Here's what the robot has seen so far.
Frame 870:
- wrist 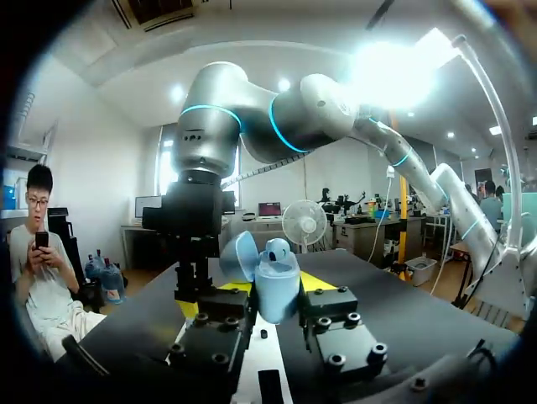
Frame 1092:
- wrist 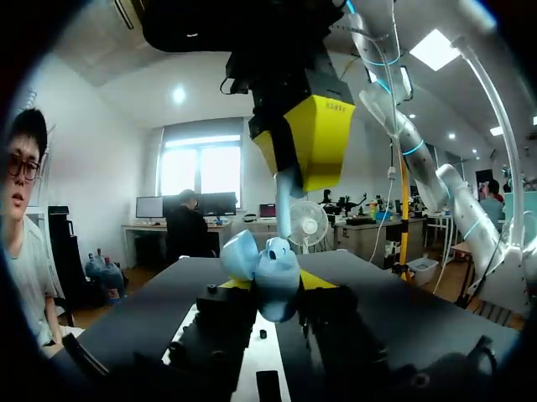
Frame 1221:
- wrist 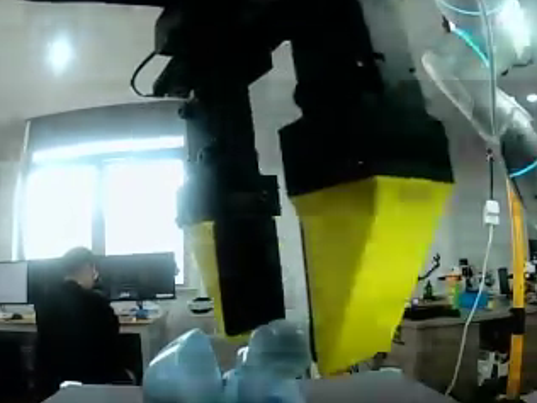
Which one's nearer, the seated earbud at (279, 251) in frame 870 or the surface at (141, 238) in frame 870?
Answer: The seated earbud at (279, 251) in frame 870.
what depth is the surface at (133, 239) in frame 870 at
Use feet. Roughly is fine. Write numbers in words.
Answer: Seven feet.
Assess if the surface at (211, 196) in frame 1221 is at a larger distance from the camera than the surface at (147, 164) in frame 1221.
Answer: Nope.
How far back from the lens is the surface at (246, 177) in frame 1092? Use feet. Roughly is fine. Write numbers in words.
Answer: Nine feet.
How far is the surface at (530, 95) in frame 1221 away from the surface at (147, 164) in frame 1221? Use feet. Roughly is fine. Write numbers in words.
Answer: Twelve feet.
